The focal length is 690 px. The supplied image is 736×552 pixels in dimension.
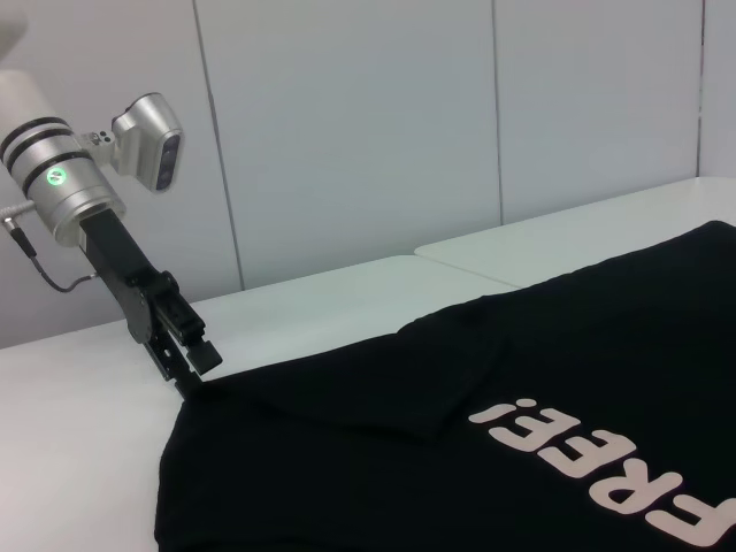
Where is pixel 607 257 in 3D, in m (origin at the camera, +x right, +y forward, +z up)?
(0.266, 0.800, 0.024)

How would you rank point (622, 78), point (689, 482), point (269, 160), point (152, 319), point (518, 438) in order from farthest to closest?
point (622, 78), point (269, 160), point (152, 319), point (518, 438), point (689, 482)

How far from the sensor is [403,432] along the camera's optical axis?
45.1cm

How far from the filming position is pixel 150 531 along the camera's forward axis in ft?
1.276

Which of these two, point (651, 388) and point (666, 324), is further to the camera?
point (666, 324)

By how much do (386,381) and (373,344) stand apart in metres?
0.075

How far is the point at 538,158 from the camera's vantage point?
3.374 feet

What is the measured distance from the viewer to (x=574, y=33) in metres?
1.003

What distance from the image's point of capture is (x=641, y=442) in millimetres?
417

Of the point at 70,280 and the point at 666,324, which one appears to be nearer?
the point at 666,324

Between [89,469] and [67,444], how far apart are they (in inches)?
1.94

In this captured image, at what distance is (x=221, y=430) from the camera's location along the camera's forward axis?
1.540 feet

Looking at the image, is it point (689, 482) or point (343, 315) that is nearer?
point (689, 482)

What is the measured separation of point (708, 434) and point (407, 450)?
0.179 m

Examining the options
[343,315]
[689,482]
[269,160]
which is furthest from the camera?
[269,160]

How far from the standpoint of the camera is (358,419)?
0.471 meters

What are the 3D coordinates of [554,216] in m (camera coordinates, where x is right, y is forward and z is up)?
(0.264, 1.025, 0.090)

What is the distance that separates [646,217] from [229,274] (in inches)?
22.24

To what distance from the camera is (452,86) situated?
0.941 m

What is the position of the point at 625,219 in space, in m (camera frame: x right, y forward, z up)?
(0.344, 0.964, 0.081)

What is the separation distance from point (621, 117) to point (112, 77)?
2.407ft

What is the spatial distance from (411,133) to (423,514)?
0.646m

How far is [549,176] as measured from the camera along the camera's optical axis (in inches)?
41.11
